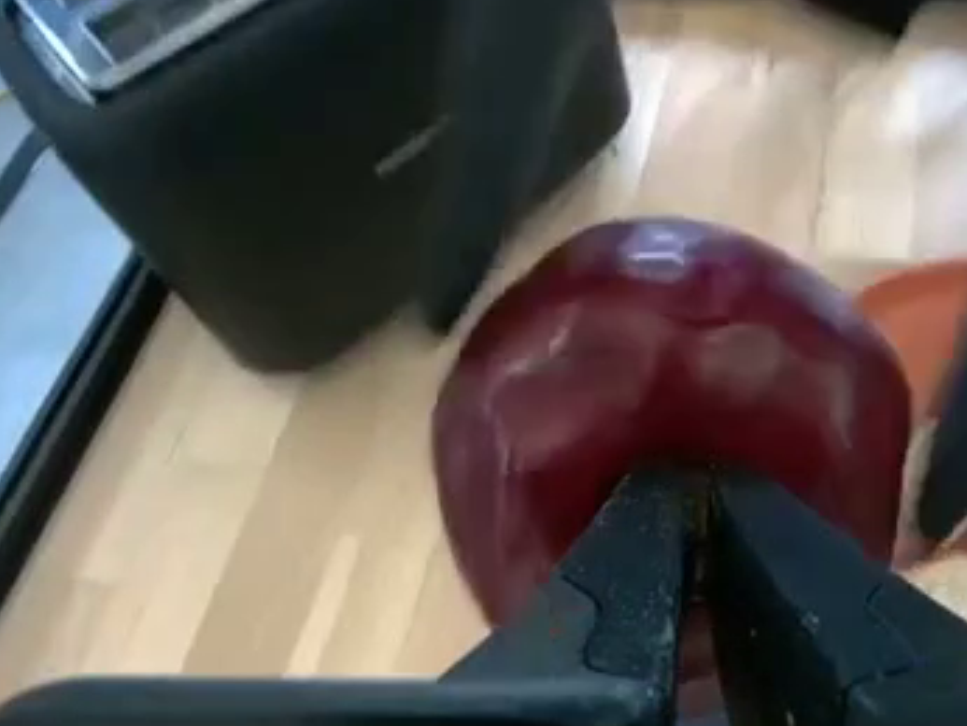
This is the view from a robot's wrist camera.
For the dark red fruit at pixel (671, 348) to get to the toaster, it must be dragged across the image to the left.
Toward the toaster, the dark red fruit at pixel (671, 348) must move in the image in this vertical direction: up.
the dark red fruit at pixel (671, 348) is the destination; in depth from the camera, the toaster goes closer
